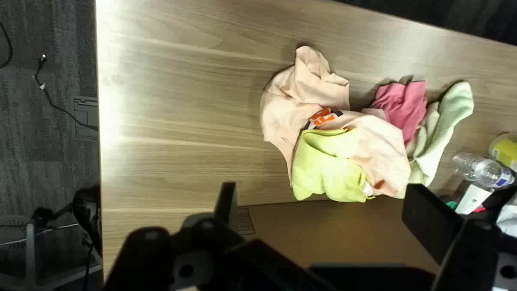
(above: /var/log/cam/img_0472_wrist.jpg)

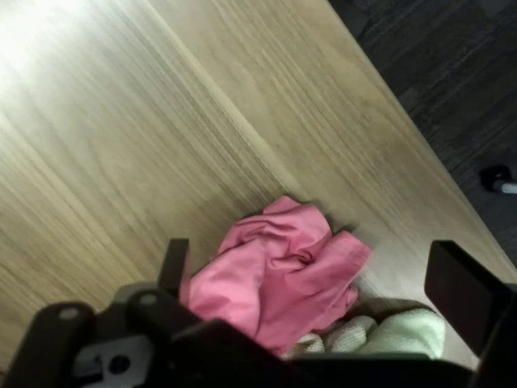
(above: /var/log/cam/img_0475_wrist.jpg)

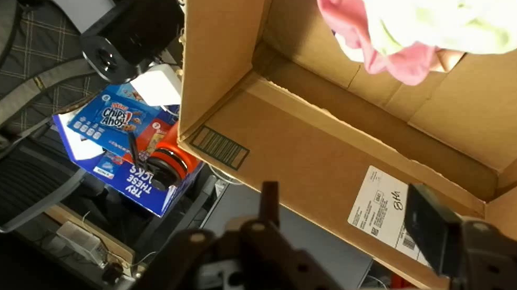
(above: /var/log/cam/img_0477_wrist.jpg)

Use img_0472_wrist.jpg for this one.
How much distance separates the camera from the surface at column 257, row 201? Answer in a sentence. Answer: The surface at column 257, row 201 has a depth from the camera of 68.9 cm.
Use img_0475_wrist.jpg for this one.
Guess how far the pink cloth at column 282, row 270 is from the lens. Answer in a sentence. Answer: From where the picture was taken, the pink cloth at column 282, row 270 is about 38.8 cm away.
